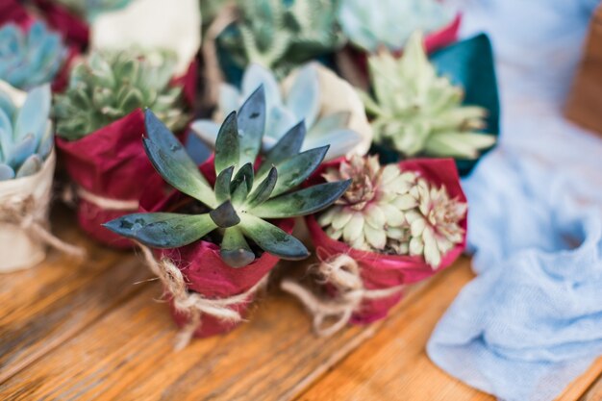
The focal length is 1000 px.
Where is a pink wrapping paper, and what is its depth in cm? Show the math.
Pixel: (208, 260)
Opposite edges: (160, 177), (242, 315)
Size in the image = sqrt((242 - 160)**2 + (315 - 177)**2) = 161 px
True size ~ 6.9 cm
Distance = focal length * true size / size in the image = 1000 * 6.9 / 161 = 42.9 cm
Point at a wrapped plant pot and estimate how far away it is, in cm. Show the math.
Pixel: (225, 215)
Opposite edges: (181, 342), (262, 87)
Size in the image = sqrt((262 - 181)**2 + (342 - 87)**2) = 268 px
True size ~ 11.5 cm
Distance = focal length * true size / size in the image = 1000 * 11.5 / 268 = 42.9 cm
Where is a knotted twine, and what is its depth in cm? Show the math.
Pixel: (195, 298)
Opposite edges: (137, 244), (241, 320)
Size in the image = sqrt((241 - 137)**2 + (320 - 244)**2) = 129 px
True size ~ 5.6 cm
Distance = focal length * true size / size in the image = 1000 * 5.6 / 129 = 43.4 cm
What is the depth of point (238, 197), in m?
0.42
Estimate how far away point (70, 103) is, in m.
0.47
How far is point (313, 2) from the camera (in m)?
0.55
